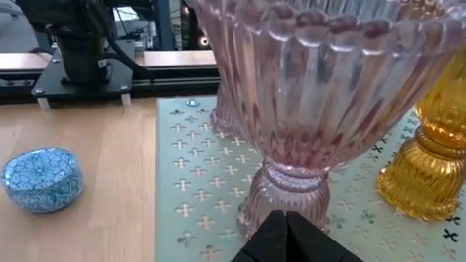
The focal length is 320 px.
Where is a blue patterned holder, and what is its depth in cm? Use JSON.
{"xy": [40, 174], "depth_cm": 28.0}
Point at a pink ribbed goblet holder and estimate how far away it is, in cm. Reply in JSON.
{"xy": [331, 61], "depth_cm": 7.1}
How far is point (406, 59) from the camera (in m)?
0.071
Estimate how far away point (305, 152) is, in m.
0.096
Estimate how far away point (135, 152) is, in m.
0.375
